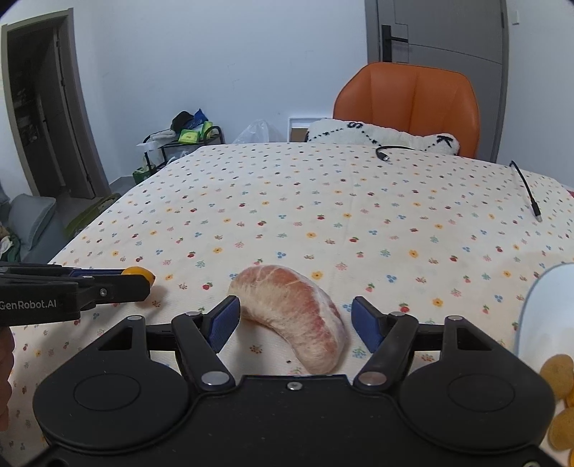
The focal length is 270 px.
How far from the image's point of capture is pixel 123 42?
1403 millimetres

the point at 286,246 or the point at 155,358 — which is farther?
the point at 286,246

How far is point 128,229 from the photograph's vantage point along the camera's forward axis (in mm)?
263

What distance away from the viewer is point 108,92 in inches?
67.30

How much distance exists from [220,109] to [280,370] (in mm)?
1849

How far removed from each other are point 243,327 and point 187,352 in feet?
0.315

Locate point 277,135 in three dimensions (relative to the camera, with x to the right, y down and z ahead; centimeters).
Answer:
(-11.0, -62.8, 157.9)

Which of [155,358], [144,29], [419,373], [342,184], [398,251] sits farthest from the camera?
[144,29]

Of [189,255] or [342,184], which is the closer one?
[189,255]

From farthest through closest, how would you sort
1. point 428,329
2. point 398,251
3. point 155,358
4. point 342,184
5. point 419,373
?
1. point 342,184
2. point 398,251
3. point 155,358
4. point 428,329
5. point 419,373

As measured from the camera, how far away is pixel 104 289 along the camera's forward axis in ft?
0.399

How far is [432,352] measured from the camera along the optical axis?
0.411 ft

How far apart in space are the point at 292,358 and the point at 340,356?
27mm

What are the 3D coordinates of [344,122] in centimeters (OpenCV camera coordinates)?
(14.9, -34.7, 75.5)

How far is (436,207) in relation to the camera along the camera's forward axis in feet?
0.833

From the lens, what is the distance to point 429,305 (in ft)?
0.518

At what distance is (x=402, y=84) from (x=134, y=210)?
2.636 ft

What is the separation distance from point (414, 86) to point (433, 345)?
0.849 m

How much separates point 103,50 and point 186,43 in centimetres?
100.2

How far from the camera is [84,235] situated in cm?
26.1

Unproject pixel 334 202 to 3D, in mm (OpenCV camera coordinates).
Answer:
(40, -35, 273)

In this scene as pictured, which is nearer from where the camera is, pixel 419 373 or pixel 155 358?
pixel 419 373

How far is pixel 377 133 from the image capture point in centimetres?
70.3
